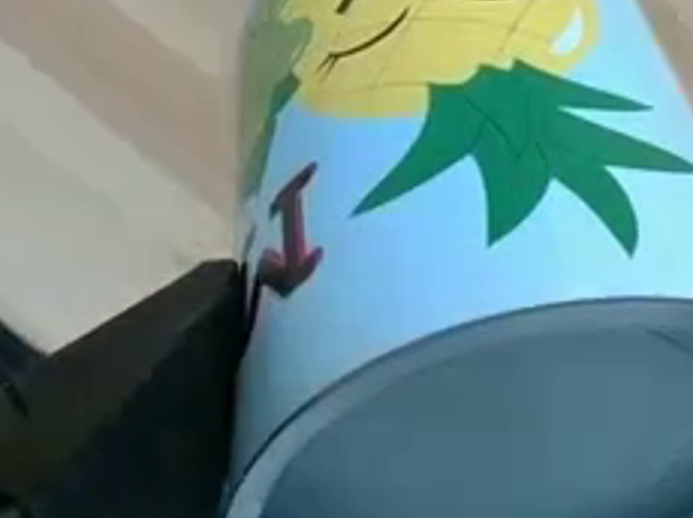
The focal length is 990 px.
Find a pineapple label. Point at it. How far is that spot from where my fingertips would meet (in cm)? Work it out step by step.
Where the fingertips would meet: at (548, 322), depth ≈ 10.9 cm
Pineapple label: at (483, 179), depth ≈ 9.0 cm
Forward = object depth - fingertip depth = 9.0 - 10.9 = -1.9 cm
Right of the fingertips ≈ -0.8 cm
Down from the fingertips ≈ -1.6 cm
Distance = √(forward² + right² + down²) = √((-1.9)² + (-0.8)² + (-1.6)²) = 2.6 cm
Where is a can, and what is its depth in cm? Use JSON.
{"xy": [543, 411], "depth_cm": 10.0}
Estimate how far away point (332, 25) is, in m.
0.11
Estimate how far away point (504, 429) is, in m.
0.10
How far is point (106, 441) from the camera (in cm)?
7.1
